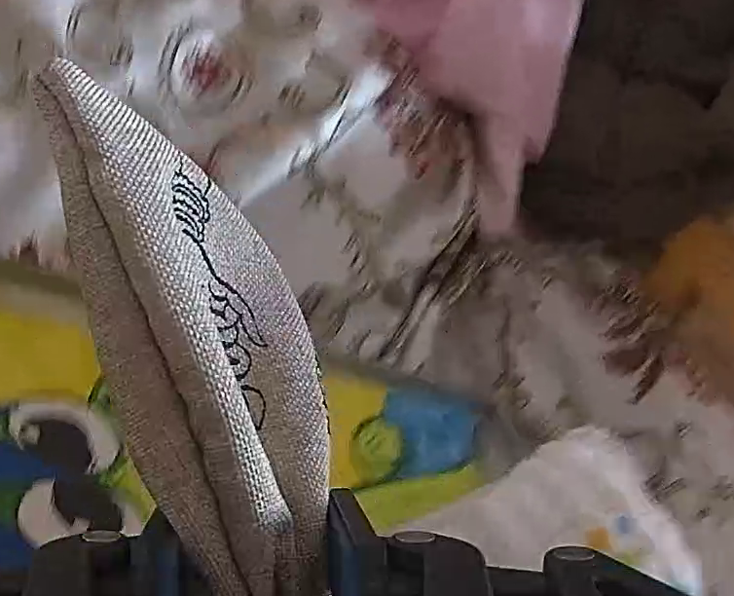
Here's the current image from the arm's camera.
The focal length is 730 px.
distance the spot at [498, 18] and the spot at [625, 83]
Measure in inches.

5.6

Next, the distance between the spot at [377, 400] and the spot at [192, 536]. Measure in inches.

12.2

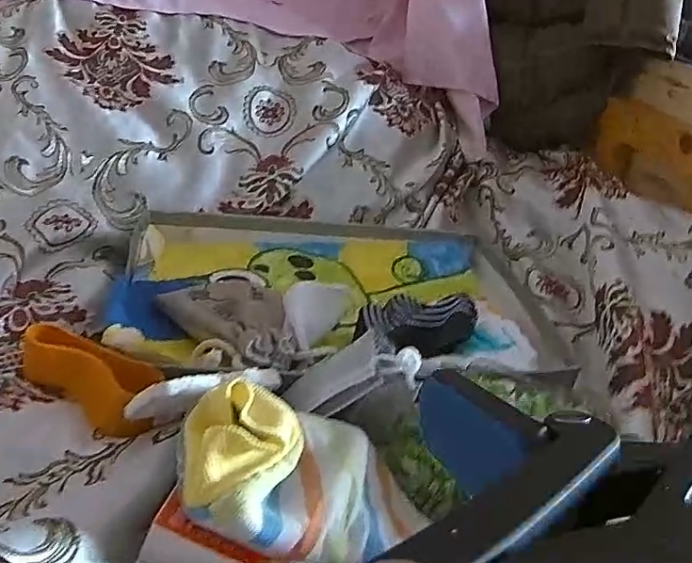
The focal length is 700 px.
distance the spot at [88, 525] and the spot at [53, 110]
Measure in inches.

20.5

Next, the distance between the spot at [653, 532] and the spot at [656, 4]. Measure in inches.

33.9

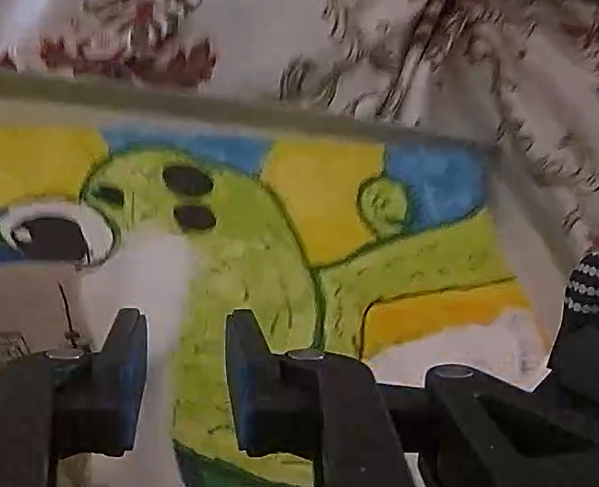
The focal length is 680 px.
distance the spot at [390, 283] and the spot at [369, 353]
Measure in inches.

1.9

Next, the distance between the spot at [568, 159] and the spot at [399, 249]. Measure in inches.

6.8

